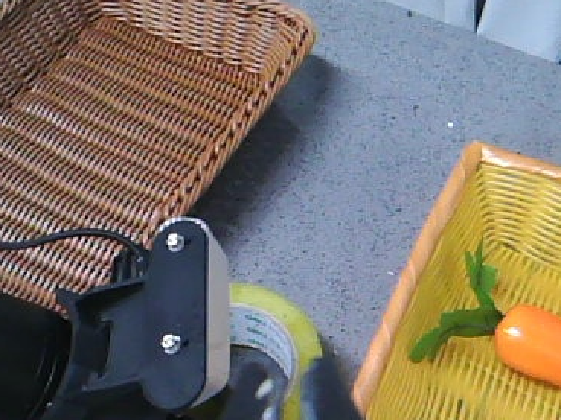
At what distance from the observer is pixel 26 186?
1.813 feet

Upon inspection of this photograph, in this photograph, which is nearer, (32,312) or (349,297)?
(32,312)

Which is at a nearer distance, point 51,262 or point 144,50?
point 51,262

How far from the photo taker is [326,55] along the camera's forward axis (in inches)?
25.87

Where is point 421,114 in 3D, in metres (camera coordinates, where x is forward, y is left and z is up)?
(0.615, -0.116, 0.079)

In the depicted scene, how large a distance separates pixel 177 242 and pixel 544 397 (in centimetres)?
29.3

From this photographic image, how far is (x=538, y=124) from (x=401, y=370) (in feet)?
0.906

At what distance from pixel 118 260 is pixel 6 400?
117 mm

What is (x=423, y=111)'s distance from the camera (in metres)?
0.616

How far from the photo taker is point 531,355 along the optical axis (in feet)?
1.468

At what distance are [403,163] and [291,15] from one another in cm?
14.4

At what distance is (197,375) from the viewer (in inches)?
10.08

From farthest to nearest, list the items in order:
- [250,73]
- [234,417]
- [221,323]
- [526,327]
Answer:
[250,73], [526,327], [221,323], [234,417]

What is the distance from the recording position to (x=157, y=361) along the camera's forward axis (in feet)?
0.873

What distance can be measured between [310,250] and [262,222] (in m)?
0.042

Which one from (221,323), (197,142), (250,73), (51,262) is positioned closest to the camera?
(221,323)

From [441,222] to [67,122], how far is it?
30.5 centimetres

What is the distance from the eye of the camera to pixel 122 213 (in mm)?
538

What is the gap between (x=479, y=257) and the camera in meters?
0.481

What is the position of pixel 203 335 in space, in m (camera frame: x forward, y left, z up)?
(0.261, 0.027, -0.044)

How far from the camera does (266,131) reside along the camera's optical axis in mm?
604

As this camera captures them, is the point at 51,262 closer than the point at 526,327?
No

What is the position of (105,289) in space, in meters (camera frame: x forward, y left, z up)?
(0.290, 0.068, -0.031)
